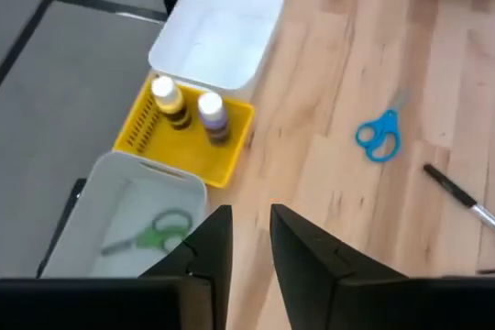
Operator: Quick one: lateral offset from the jaws to the grey tray at <105, 211> in cm?
Robot: That's 16.9 cm left.
Operator: Please estimate how far the grey tray at <105, 211> lies ahead of the gripper tips along its pointing axis. (Unit: cm)
Robot: 24.7 cm or so.
